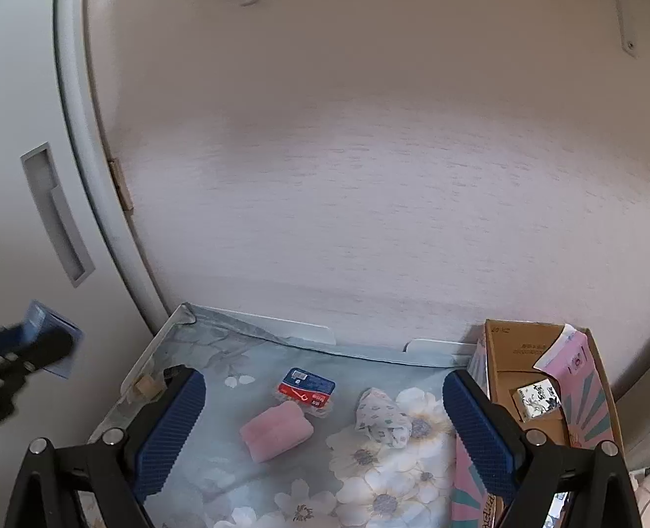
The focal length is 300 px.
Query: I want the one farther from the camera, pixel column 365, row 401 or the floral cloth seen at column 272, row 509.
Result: Pixel column 365, row 401.
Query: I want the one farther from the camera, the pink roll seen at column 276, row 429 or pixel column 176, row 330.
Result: Pixel column 176, row 330.
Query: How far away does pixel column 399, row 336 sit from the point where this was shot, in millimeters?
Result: 392 millimeters.
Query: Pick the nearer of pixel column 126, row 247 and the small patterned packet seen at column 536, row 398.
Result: The small patterned packet seen at column 536, row 398.
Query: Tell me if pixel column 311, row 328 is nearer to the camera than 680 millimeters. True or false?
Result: True.
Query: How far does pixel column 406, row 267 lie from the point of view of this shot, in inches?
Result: 12.9 inches.
